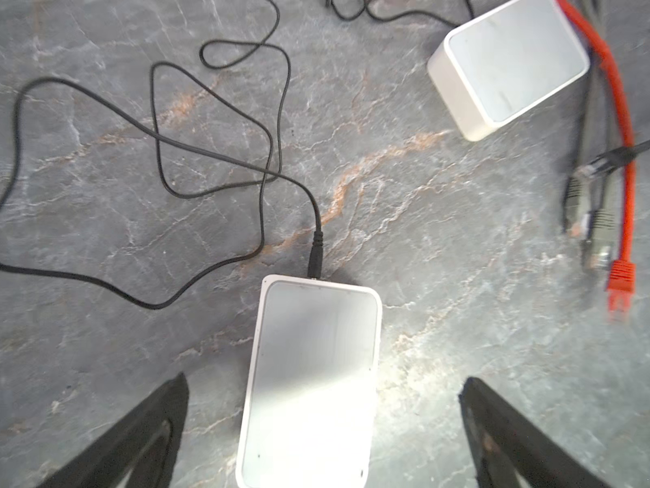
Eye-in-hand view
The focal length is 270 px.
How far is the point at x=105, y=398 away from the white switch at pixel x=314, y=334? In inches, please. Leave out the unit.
4.7
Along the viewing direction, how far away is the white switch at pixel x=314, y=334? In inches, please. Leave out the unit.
6.0
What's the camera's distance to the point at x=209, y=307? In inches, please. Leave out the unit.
6.4
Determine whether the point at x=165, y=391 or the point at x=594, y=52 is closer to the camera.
point at x=165, y=391
